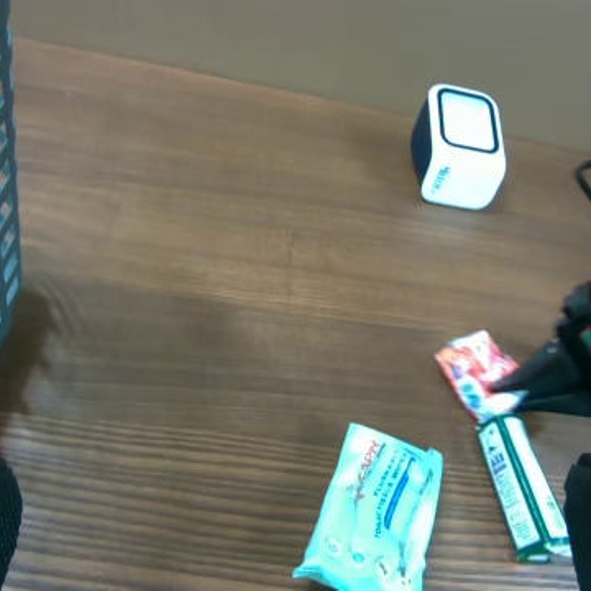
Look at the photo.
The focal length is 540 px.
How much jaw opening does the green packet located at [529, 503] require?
Approx. 1.3 inches.

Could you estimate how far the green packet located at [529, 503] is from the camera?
Approx. 14.0 inches.

